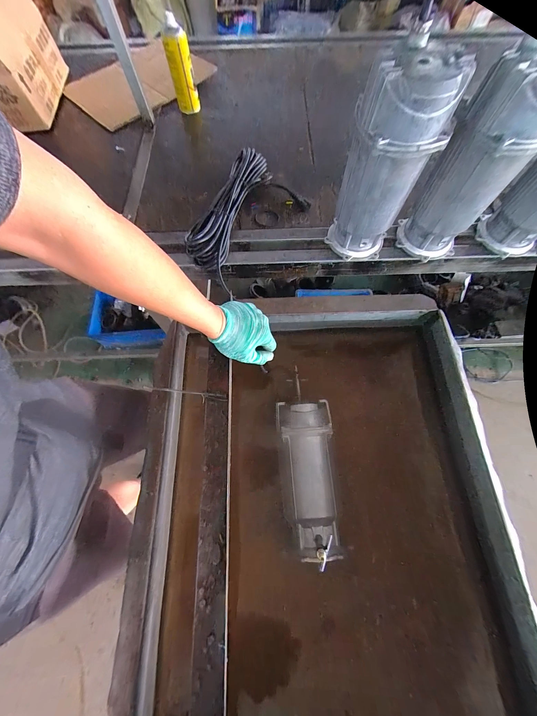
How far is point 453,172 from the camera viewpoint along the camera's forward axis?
16.97 inches

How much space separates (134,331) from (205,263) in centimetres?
92.1

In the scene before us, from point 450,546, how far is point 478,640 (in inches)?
4.85

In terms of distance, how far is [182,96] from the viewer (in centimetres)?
80.6

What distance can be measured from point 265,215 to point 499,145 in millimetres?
443

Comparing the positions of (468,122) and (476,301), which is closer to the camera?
(468,122)

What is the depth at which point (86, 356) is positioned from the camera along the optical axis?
1.167 meters

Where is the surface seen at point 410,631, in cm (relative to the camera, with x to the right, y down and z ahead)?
(24.7, 47.6, 43.9)

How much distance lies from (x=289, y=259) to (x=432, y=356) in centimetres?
37.8

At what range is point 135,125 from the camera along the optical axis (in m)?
0.870

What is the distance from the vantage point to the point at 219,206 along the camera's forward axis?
57.9cm

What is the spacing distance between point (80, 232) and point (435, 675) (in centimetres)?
77.4

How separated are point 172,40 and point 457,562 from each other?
4.505 feet

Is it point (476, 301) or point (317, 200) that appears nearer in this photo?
point (317, 200)

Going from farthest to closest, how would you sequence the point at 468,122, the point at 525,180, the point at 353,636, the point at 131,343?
the point at 131,343
the point at 525,180
the point at 353,636
the point at 468,122

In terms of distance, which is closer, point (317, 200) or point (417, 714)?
point (417, 714)

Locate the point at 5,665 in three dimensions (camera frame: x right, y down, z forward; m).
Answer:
(-1.063, 1.242, 1.020)

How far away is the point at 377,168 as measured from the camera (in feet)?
1.314

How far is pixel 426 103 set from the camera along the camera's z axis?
32.1 cm

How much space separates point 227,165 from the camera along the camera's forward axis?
0.921 metres

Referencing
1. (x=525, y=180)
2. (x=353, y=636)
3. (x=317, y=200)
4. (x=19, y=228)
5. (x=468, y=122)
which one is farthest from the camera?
(x=317, y=200)

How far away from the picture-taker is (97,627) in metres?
1.036

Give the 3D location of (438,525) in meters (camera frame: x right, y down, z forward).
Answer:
(0.311, 0.305, 0.461)
